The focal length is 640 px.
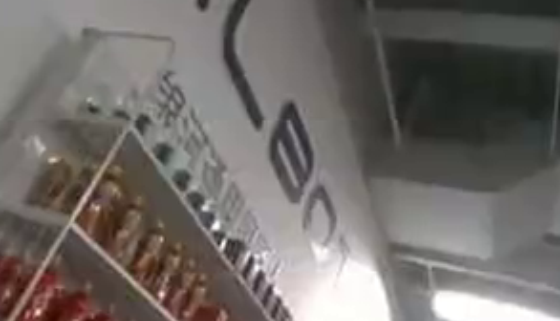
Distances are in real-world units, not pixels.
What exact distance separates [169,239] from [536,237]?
157.14 inches

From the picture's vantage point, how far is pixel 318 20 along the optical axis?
3728 millimetres

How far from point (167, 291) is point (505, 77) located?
3.361 meters

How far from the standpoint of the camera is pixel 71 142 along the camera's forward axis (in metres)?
1.939

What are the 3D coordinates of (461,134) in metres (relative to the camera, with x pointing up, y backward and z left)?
(0.197, -4.974, -1.422)

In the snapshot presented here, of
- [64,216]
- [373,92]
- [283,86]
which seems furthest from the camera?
[373,92]

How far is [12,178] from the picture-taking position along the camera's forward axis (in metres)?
1.796

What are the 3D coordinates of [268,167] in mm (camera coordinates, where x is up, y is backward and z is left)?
(-41, -3453, 62)

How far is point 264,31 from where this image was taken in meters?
3.170

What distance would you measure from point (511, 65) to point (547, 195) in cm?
107.2

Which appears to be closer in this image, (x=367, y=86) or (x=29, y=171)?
(x=29, y=171)

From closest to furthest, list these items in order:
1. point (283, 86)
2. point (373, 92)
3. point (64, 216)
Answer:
1. point (64, 216)
2. point (283, 86)
3. point (373, 92)

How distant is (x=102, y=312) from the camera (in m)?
1.983

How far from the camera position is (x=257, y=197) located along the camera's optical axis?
338.7 centimetres

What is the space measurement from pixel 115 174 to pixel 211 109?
0.981 metres

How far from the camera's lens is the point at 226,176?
3.068 meters

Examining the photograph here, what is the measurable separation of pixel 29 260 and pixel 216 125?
4.298 ft

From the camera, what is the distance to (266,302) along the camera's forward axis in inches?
113.83

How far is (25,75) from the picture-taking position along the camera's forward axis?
187.8cm

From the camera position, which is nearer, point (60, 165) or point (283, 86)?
point (60, 165)

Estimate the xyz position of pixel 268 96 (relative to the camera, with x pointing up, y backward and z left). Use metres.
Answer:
(0.325, -3.308, 0.059)

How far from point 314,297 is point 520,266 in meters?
2.323
